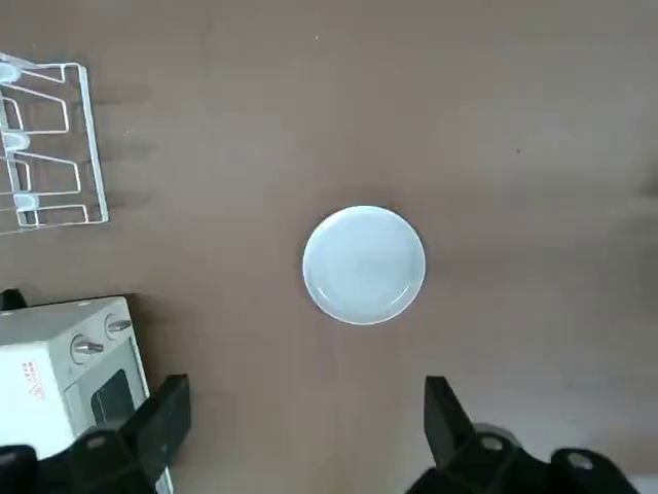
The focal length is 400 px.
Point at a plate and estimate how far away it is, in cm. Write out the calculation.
Pixel: (364, 254)
Opposite edges: (302, 265), (425, 265)
Span in the image = 425 − 302 = 123 px
Physical span ≈ 18.7 cm
Depth = focal length × physical span ÷ span in the image = 400 × 18.7 ÷ 123 = 60.8 cm
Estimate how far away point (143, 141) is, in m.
0.595
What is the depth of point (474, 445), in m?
0.096
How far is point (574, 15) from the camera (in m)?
0.551
